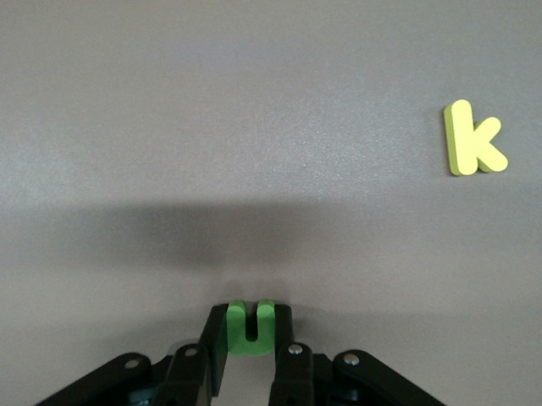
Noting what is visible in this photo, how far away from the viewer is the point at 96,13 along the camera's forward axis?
15.2cm

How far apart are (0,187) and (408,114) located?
0.196m

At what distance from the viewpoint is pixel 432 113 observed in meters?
0.151

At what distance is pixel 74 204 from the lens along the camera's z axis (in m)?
0.155

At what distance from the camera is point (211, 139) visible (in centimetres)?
15.3

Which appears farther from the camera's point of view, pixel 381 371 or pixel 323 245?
pixel 323 245

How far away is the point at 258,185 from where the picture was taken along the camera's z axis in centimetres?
15.4

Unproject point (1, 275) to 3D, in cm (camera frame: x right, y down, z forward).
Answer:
(-13.1, 3.4, 15.7)

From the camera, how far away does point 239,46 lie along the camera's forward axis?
0.151 m

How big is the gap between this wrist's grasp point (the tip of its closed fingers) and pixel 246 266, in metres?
0.032

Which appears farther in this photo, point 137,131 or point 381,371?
point 137,131

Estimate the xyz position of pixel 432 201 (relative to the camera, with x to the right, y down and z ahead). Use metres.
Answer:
(0.074, -0.001, 0.152)

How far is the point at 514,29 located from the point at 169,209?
180 millimetres

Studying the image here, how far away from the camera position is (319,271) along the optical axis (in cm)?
15.4

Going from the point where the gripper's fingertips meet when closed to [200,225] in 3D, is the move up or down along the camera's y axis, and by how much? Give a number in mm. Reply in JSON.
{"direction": "up", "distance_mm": 50}

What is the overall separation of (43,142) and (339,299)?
15.9 cm

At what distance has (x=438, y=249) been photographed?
0.153 m

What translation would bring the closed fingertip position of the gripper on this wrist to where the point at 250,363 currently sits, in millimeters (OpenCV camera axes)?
(0, 16, -8)

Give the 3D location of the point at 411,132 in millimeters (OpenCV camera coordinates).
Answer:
(64, -34, 151)

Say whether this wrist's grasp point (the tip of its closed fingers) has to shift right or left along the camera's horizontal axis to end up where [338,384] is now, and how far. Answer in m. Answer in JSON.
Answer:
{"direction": "right", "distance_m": 0.032}

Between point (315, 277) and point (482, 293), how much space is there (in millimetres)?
79

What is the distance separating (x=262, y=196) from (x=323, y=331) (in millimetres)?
70

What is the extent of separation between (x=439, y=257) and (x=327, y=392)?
85mm

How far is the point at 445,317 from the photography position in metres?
0.154

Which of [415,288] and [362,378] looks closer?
[362,378]
